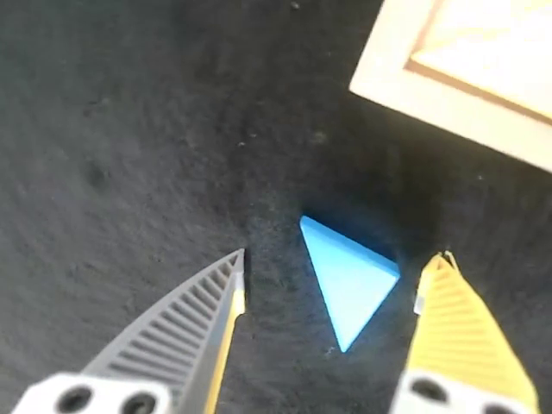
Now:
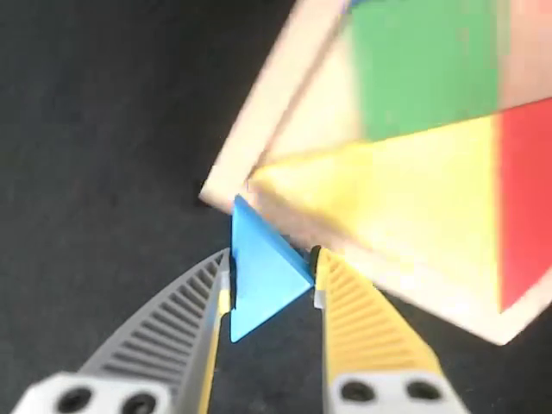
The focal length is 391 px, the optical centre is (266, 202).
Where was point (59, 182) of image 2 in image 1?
[179, 121]
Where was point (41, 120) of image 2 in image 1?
[160, 50]
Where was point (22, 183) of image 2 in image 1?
[143, 128]
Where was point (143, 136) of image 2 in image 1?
[267, 48]
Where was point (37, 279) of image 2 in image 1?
[160, 240]
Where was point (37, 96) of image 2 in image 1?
[155, 22]
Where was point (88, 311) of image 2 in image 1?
hidden
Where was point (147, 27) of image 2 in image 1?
out of view
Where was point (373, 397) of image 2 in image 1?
on the gripper
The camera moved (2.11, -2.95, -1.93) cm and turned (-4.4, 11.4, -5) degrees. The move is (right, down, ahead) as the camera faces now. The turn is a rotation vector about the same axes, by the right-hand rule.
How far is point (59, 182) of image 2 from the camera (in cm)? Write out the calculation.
Same point in image 1: (179, 121)
Lens distortion: small
Without the rotation = (179, 121) rotated by (4.4, -11.4, 5) degrees = (99, 71)
Shift in y = 71 − 182 = -111 px
Pixels from centre = 71 − 202 = -131 px
Depth = (focal length × move down − pixels from centre × move ahead) / shift = (391 × (-2.95) − (-131) × (-1.93)) / (-111) = (-1153.45 − 252.83) / (-111) = -1406.28 / (-111) = 12.7 cm
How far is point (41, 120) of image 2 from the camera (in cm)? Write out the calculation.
Same point in image 1: (160, 50)
Lens distortion: small
Without the rotation = (160, 50) rotated by (4.4, -11.4, 5) degrees = (82, -13)
Shift in y = -13 − 120 = -133 px
Pixels from centre = -13 − 202 = -215 px
Depth = (focal length × move down − pixels from centre × move ahead) / shift = (391 × (-2.95) − (-215) × (-1.93)) / (-133) = (-1153.45 − 414.95) / (-133) = -1568.4 / (-133) = 11.8 cm
